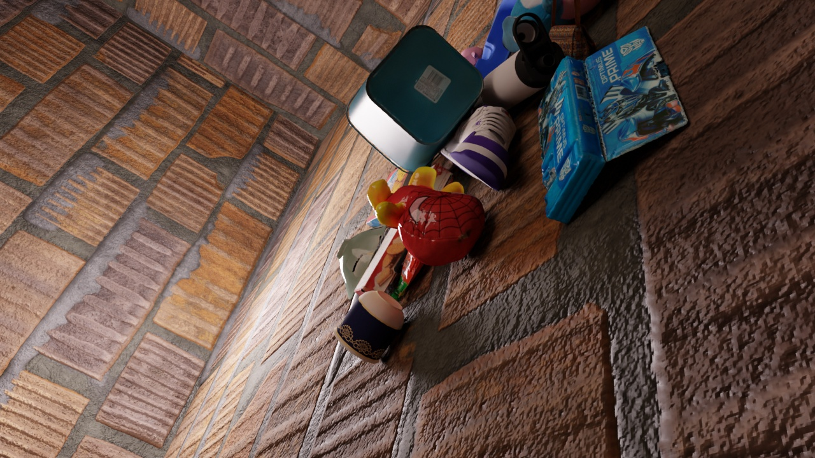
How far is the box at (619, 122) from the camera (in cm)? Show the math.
Edges: (646, 27), (548, 217)
True span ~ 24.8 cm
Apparent span = sqrt((646 - 548)**2 + (217 - 27)**2) = 214 px
Focal length ~ 580 px
Distance from the camera = focal length * true span / apparent span = 580 * 24.8 / 214 = 67.2 cm
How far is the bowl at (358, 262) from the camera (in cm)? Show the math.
Edges: (385, 227), (348, 298)
True span ~ 16.3 cm
Apparent span = sqrt((385 - 348)**2 + (298 - 227)**2) = 80 px
Distance from the camera = focal length * true span / apparent span = 580 * 16.3 / 80 = 118.2 cm
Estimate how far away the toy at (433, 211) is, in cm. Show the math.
Edges: (378, 179), (459, 259)
True span ~ 16.8 cm
Apparent span = sqrt((459 - 378)**2 + (259 - 179)**2) = 114 px
Distance from the camera = focal length * true span / apparent span = 580 * 16.8 / 114 = 85.5 cm
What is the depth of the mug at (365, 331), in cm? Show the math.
Edges: (391, 296), (352, 353)
True span ~ 10.8 cm
Apparent span = sqrt((391 - 352)**2 + (353 - 296)**2) = 69 px
Distance from the camera = focal length * true span / apparent span = 580 * 10.8 / 69 = 90.8 cm
